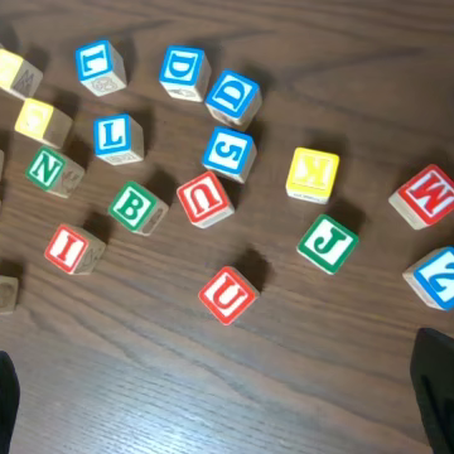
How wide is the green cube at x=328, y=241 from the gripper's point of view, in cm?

approx. 2.9 cm

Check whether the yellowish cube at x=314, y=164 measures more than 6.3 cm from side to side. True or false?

false

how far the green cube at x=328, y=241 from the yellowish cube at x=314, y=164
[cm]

approx. 5.3 cm

